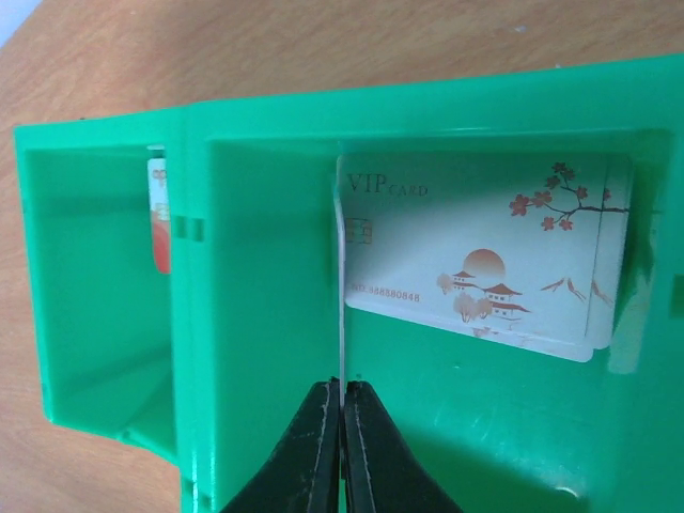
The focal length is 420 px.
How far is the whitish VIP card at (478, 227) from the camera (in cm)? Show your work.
Real size ≈ 5.7 cm
Endpoints: (477, 336), (479, 156)
Size in the image = √((479 - 477)² + (336 - 156)²) = 180 px
Distance from the camera = focal length × real size / size in the image = 420 × 5.7 / 180 = 13.3 cm
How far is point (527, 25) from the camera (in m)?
0.14
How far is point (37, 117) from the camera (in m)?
0.34
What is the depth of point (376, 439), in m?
0.07
